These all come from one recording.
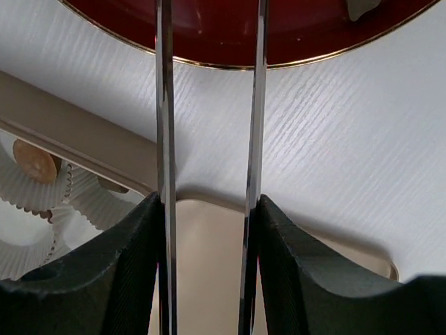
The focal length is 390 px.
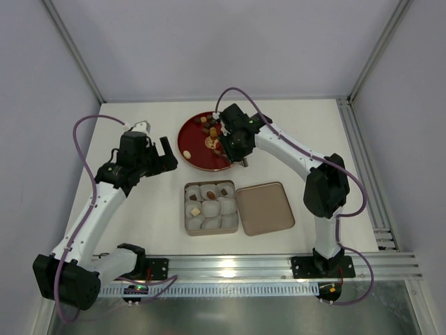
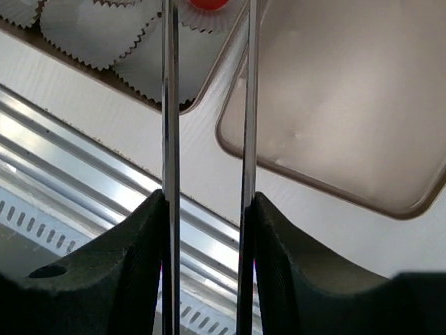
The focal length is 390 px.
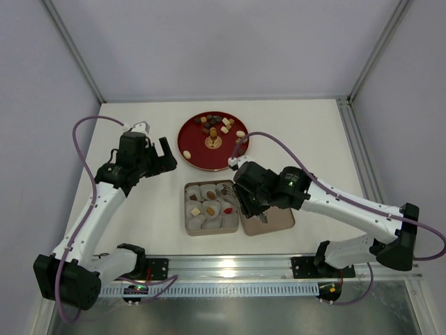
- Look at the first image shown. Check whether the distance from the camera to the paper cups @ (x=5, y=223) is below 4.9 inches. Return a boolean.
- False
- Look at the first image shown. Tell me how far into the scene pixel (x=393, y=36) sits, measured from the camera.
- About 9.0 inches
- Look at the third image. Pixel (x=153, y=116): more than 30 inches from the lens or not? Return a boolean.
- False
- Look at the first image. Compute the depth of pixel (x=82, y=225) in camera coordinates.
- About 11.4 inches
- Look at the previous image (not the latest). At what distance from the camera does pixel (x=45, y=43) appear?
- About 10.6 inches
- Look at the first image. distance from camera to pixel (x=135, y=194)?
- About 10.7 inches
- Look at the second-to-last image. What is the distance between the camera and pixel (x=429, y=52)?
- About 11.0 inches
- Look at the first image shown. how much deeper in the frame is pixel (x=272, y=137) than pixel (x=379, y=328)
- About 8.5 inches
